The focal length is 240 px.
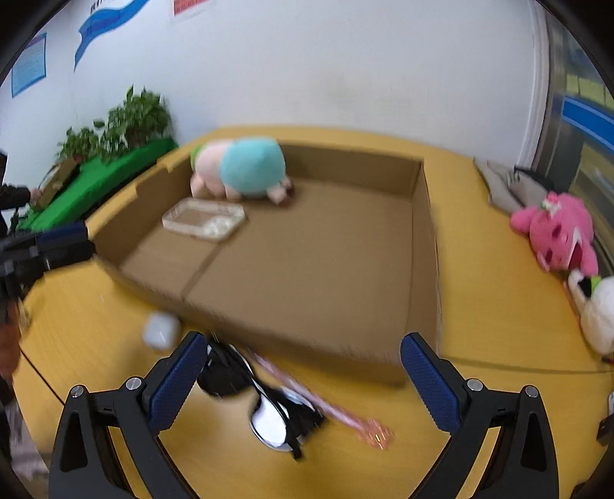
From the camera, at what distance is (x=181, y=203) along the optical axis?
414 millimetres

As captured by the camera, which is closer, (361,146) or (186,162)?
(186,162)

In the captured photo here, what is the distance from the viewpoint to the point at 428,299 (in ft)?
0.595

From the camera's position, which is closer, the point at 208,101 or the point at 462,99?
the point at 462,99

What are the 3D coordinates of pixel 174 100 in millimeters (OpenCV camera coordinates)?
(-667, -843, 851)

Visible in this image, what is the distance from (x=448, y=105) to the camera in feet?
1.831

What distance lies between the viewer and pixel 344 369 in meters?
0.177

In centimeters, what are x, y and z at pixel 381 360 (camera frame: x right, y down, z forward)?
(4.9, 6.0, 13.4)

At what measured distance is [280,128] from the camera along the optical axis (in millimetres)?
805

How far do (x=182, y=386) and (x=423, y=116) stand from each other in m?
0.919

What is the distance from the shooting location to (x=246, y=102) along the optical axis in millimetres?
799

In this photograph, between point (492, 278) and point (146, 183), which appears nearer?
point (492, 278)

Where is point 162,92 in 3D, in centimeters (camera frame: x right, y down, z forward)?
(-75.3, -91.4, 82.0)

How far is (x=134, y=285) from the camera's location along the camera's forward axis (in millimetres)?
202

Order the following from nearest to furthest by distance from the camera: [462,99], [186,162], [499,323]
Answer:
[499,323] < [186,162] < [462,99]

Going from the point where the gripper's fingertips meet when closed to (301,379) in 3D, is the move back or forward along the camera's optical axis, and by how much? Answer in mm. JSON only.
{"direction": "forward", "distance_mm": 71}

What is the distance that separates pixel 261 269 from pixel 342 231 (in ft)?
0.422

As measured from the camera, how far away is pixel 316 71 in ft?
2.088

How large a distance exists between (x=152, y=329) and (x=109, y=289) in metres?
0.161

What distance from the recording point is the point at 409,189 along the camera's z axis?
38.2 cm

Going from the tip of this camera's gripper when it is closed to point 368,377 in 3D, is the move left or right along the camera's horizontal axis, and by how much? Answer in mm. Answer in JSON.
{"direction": "right", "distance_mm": 54}

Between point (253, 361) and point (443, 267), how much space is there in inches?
10.61

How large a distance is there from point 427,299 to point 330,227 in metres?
0.192

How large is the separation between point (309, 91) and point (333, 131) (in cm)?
18.8

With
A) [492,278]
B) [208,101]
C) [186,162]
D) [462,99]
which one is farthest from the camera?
[208,101]

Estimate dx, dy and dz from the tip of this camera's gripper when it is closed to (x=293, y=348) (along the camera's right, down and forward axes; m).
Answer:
(-0.009, 0.024, 0.035)

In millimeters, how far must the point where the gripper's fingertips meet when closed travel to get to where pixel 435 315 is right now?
98
